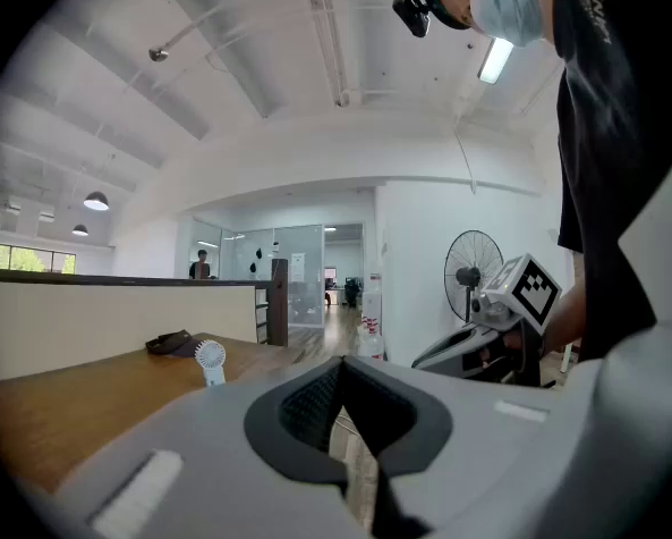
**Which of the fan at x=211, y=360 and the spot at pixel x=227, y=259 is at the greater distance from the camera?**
the spot at pixel x=227, y=259

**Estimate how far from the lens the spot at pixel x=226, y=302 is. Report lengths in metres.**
approx. 0.982 metres

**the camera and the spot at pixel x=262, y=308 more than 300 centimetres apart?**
no

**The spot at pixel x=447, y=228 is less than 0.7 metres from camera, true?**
no

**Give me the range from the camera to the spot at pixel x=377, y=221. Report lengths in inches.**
approx. 130.0 inches

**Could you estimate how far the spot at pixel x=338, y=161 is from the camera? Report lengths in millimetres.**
approx. 1846 millimetres

